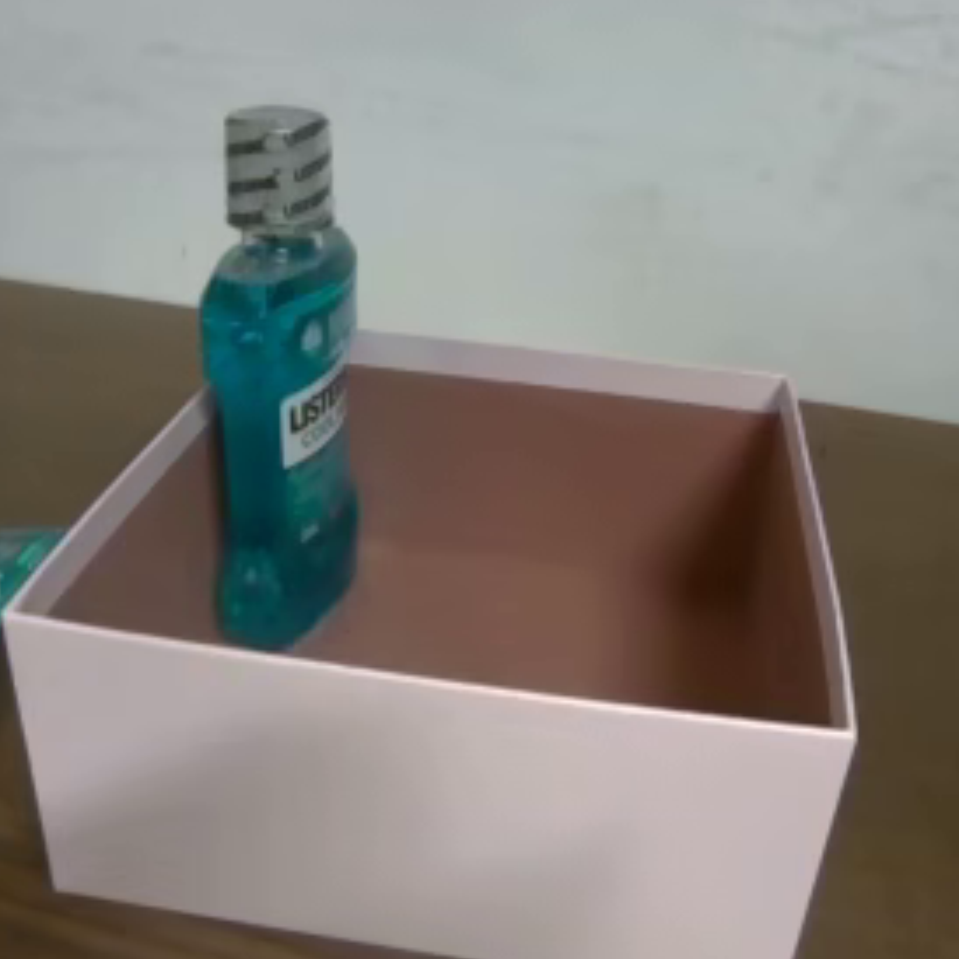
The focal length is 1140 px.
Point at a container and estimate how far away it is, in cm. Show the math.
Position in the image: (523, 775)
Edges: (35, 578), (851, 703)
Size in the image = √((851 - 35)² + (703 - 578)²) = 826 px
Physical size ≈ 19.1 cm
Depth = focal length × physical size / size in the image = 1140 × 19.1 / 826 = 26.4 cm
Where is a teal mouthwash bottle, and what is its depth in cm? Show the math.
Position in the image: (281, 288)
Edges: (208, 378), (344, 378)
Size in the image = 344 - 208 = 136 px
Physical size ≈ 4.2 cm
Depth = focal length × physical size / size in the image = 1140 × 4.2 / 136 = 35.2 cm
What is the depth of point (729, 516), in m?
0.424
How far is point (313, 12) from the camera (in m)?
0.586
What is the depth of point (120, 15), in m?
0.612
